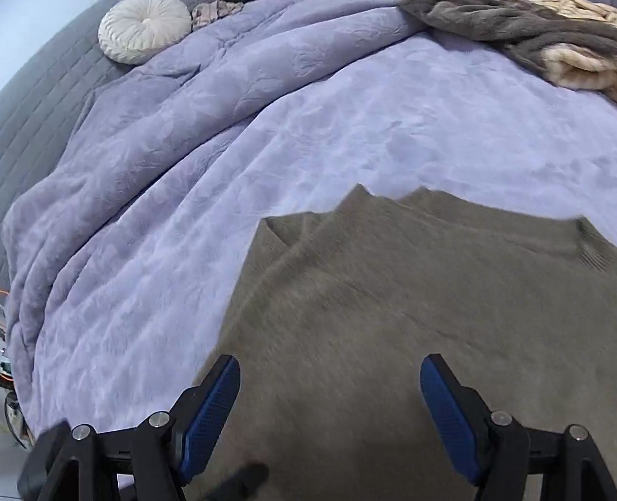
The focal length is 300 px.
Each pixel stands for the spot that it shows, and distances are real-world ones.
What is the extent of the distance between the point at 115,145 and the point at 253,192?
1.485 feet

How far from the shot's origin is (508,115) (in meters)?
0.233

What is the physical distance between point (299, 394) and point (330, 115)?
287 millimetres

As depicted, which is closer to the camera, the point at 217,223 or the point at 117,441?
the point at 117,441

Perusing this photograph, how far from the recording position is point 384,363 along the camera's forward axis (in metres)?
0.172

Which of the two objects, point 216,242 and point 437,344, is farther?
point 216,242

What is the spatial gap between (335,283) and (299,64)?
33.3 centimetres

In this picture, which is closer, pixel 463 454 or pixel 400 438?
pixel 463 454

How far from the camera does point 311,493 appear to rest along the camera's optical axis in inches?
5.43

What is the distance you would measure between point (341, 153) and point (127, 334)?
300 mm

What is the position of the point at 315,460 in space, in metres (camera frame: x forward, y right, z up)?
(0.149, 0.002, -0.129)

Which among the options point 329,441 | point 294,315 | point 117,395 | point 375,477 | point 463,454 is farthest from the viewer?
point 117,395

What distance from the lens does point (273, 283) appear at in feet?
0.727

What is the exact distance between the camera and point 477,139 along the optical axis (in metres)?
0.230

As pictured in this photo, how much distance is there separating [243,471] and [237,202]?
0.244 m

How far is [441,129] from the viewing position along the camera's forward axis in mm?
248

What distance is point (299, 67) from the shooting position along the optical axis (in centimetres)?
36.8

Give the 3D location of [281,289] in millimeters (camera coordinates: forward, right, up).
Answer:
(219, -20, -29)

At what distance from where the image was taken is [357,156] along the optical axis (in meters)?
0.266

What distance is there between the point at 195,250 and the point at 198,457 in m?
0.248

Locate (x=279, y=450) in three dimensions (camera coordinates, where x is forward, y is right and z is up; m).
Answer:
(0.159, -0.021, -0.127)

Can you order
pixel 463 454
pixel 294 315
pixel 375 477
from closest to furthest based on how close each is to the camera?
pixel 463 454, pixel 375 477, pixel 294 315

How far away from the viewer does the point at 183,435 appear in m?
0.063
